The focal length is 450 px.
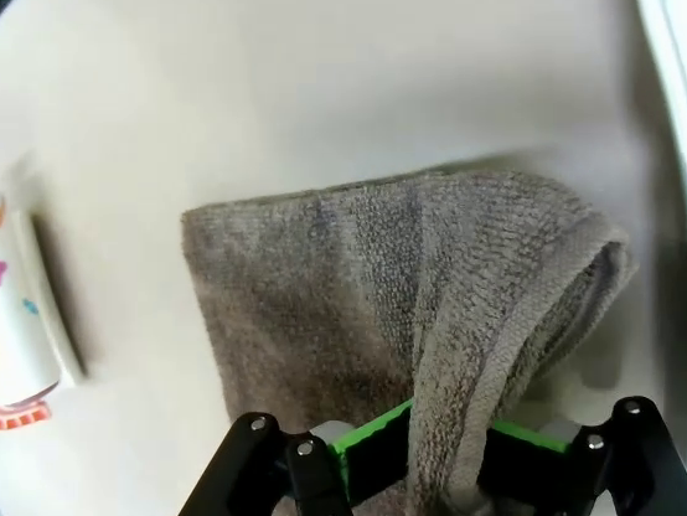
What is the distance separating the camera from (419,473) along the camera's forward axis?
0.341 ft

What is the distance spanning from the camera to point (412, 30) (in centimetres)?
12.7

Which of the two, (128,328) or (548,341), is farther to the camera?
(128,328)

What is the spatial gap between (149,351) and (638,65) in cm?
22.7

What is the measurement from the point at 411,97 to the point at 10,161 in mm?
236

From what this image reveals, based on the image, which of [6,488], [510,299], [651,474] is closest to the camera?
[651,474]

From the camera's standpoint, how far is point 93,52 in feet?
0.573

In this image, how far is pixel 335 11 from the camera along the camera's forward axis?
5.29 inches

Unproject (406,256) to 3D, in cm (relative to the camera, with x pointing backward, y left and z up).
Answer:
(-13.3, -1.9, 0.1)

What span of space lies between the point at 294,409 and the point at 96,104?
16.1cm

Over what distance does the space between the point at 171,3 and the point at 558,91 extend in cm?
14.9

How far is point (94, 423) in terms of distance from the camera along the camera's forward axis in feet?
0.775

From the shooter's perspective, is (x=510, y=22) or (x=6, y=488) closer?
(x=510, y=22)

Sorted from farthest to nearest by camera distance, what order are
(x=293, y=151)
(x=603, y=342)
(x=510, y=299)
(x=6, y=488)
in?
(x=6, y=488), (x=293, y=151), (x=603, y=342), (x=510, y=299)

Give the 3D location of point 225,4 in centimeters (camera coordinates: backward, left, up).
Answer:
(-14.7, 4.5, 9.4)

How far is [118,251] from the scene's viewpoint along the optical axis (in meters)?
0.193

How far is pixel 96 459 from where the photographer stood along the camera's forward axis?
0.816 ft

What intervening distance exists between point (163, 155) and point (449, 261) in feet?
0.399

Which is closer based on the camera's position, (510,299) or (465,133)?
(510,299)

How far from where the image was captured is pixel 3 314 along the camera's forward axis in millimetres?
184

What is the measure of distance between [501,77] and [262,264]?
101 millimetres

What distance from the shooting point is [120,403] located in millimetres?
219

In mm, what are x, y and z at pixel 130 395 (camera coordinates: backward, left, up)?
(-214, 112, -72)
